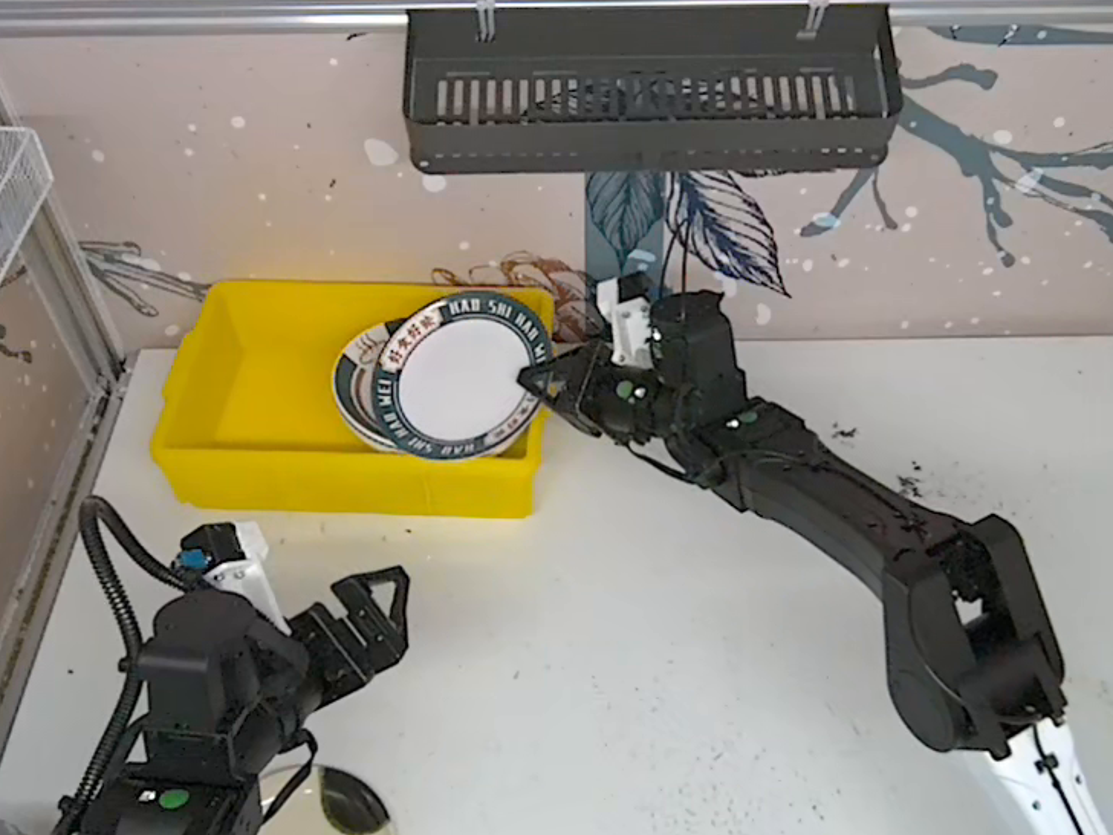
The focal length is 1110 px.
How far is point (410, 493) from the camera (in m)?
1.072
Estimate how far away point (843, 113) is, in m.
0.964
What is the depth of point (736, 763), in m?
0.935
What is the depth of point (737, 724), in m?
0.964
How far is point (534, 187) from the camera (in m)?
1.148
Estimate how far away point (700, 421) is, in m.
0.892
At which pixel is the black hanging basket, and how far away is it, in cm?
(488, 87), 97.2 cm
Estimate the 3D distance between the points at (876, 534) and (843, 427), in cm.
47.7
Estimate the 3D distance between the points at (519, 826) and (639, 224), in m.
0.628
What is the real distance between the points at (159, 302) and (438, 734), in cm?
60.1
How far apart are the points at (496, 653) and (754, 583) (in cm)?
24.2
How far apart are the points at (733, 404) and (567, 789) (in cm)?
34.2
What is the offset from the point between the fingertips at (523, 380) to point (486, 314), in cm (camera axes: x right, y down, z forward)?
-3.9, -6.8, 5.6
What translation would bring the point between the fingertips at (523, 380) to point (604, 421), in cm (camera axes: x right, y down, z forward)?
7.4, 4.0, -6.8
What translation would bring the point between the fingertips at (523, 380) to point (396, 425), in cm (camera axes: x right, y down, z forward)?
-12.1, 4.2, 1.8
